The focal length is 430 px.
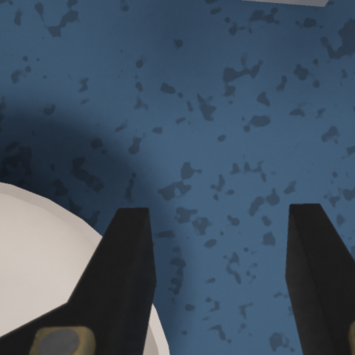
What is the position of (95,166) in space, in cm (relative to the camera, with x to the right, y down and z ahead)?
(-2.8, -0.4, 15.5)

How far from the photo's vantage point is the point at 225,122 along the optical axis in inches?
5.91

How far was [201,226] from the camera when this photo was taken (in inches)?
6.00

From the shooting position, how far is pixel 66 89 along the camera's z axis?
15.5cm

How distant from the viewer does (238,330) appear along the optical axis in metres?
0.153

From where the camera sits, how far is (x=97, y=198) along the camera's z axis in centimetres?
15.5

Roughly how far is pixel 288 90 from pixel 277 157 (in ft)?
0.078

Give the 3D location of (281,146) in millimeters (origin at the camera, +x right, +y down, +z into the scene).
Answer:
(36, -11, 149)

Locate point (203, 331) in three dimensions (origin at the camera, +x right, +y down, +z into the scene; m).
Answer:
(0.009, 0.055, 0.154)

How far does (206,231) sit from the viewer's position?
0.152 metres

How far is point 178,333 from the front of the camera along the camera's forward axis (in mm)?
155

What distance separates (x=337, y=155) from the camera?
0.147 m

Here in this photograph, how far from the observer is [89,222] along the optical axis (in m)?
0.156
